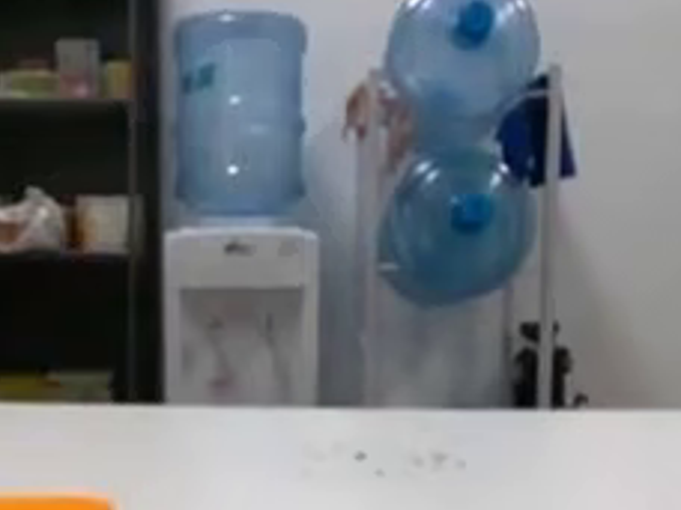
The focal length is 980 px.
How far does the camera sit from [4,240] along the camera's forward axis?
1.885 m

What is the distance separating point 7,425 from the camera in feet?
2.484

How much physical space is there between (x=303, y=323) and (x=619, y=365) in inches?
32.70

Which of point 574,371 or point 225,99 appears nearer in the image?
point 225,99

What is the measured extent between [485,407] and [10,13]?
1.392 m

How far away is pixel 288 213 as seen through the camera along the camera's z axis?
2215 millimetres

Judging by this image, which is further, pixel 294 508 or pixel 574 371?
pixel 574 371

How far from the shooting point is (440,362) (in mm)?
2295

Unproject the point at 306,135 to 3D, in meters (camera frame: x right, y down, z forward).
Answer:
(-0.086, -0.265, 2.231)

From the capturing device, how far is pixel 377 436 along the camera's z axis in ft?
2.505

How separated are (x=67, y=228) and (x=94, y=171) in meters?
0.224

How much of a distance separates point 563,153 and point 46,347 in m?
1.170

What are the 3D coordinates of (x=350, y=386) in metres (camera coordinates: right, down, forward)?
(0.016, 0.297, 2.227)

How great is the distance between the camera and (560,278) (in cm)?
231.0

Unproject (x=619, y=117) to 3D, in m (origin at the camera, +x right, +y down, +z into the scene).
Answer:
(0.589, -0.293, 2.281)

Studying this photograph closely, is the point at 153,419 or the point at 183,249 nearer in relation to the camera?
the point at 153,419

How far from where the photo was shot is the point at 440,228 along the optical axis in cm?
182.4

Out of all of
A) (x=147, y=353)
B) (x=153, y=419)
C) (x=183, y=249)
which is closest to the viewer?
(x=153, y=419)

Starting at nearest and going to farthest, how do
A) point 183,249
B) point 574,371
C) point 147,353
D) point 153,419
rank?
point 153,419
point 183,249
point 147,353
point 574,371

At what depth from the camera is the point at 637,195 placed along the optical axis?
90.64 inches

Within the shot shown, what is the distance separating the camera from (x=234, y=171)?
1944mm

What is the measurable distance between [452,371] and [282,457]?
163.0cm

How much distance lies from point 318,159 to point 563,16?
599mm
